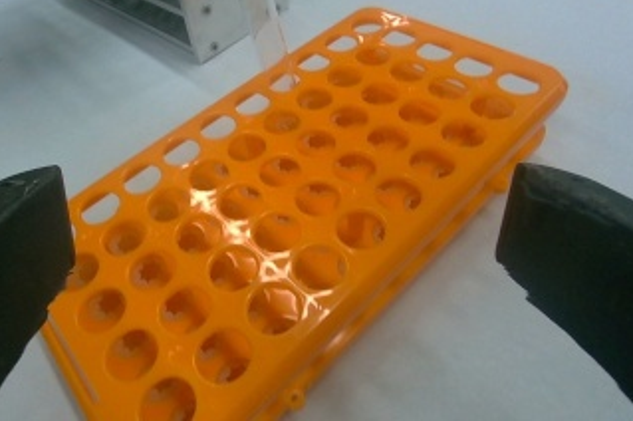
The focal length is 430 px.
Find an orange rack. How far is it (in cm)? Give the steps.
Pixel: (260, 229)
Endpoints: (70, 381), (538, 63)
Apparent span = sqrt((538 - 70)^2 + (381 - 63)^2) = 566 px
Actual span: about 24.2 cm
Depth = focal length * actual span / apparent span = 430 * 24.2 / 566 = 18.4 cm
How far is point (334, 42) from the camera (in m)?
0.256
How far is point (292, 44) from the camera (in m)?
0.339
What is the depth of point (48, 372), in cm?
19.6
